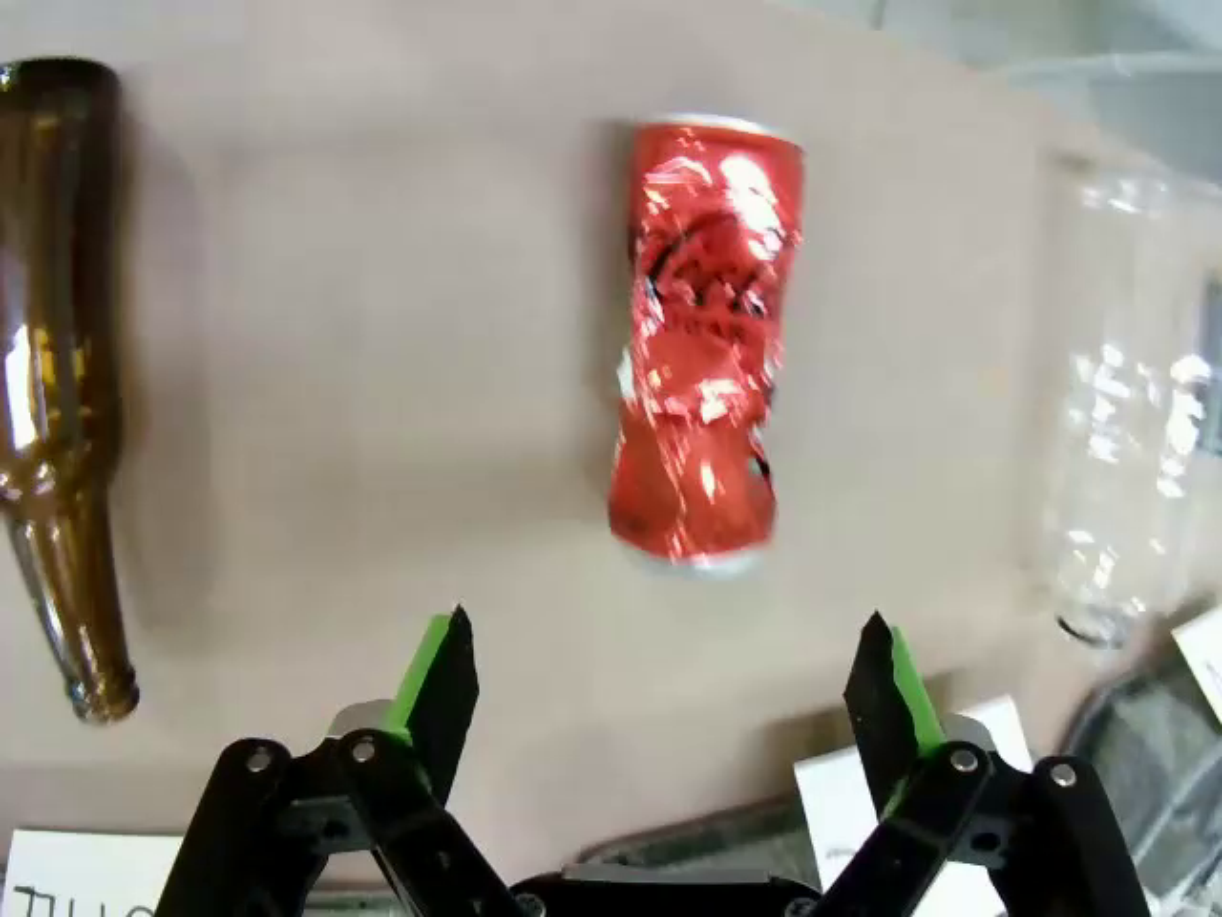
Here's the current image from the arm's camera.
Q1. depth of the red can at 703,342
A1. The red can at 703,342 sits about 186 mm away.

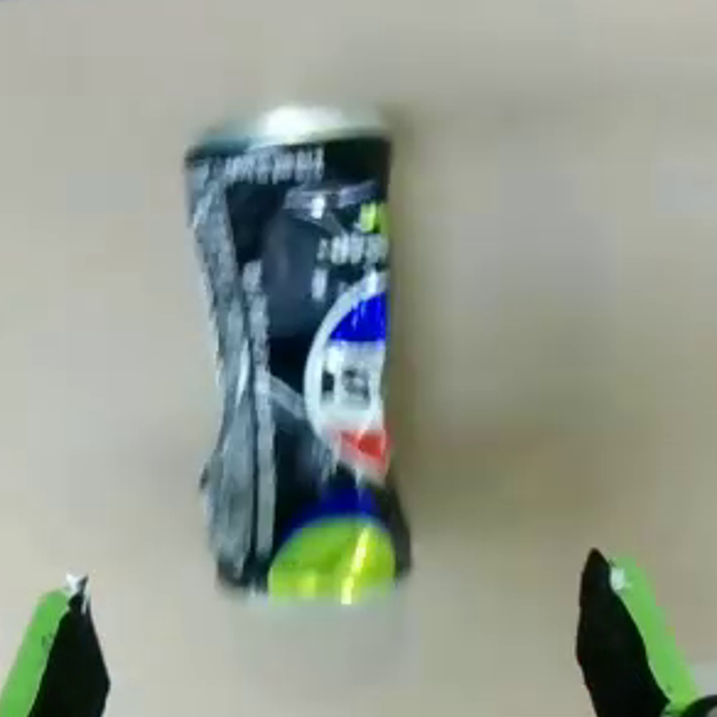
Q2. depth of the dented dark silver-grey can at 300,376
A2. The dented dark silver-grey can at 300,376 sits about 201 mm away.

